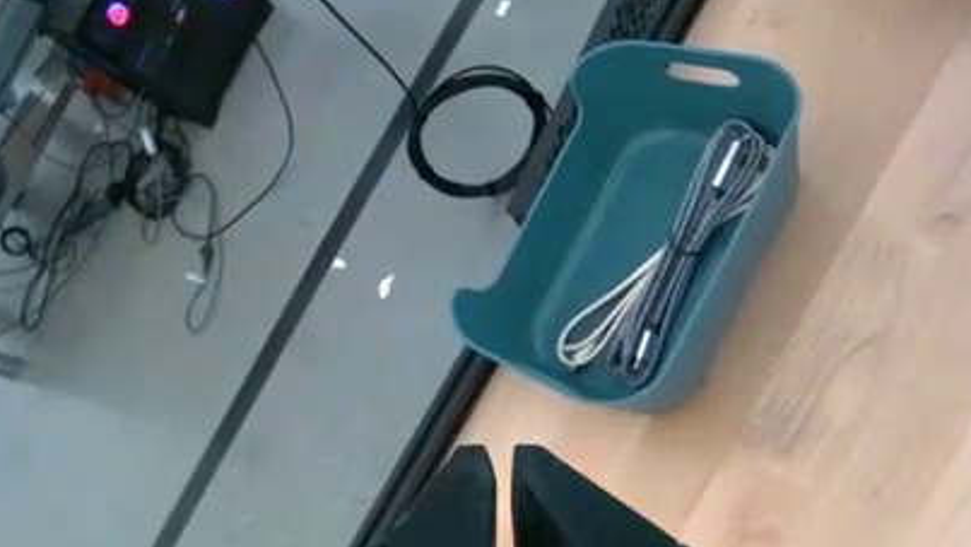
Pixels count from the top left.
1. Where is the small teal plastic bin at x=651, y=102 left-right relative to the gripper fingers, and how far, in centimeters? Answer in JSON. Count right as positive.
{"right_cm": 13.3}
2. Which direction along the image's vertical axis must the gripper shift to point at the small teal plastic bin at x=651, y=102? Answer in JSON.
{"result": "up"}
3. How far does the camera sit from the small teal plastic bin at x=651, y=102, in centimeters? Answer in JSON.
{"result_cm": 48.8}
